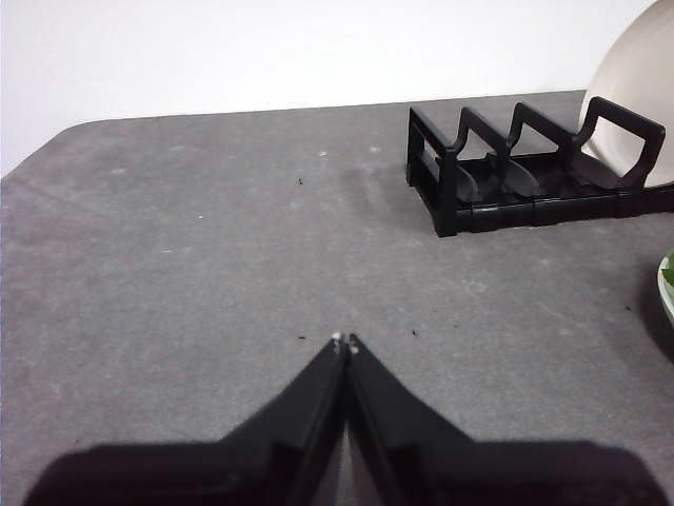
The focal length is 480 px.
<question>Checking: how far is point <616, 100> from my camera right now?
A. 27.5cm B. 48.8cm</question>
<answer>B</answer>
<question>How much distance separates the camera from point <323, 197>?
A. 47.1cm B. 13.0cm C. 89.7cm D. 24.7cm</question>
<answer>A</answer>
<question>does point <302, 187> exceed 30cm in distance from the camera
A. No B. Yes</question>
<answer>B</answer>
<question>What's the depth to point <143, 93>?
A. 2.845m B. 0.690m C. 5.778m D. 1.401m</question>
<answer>B</answer>
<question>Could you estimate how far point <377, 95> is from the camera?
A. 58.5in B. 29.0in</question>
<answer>B</answer>
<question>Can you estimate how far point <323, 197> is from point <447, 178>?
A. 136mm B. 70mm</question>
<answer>A</answer>
